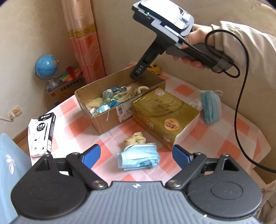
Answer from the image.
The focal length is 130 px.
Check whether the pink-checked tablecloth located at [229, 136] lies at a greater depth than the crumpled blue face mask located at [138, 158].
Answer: Yes
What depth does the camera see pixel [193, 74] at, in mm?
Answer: 412 millimeters
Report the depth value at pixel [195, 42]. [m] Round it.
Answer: 0.16 meters
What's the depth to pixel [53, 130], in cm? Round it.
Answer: 34 centimeters
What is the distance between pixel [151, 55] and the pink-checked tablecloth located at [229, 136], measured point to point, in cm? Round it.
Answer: 28 centimeters
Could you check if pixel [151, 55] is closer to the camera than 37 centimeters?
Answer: Yes
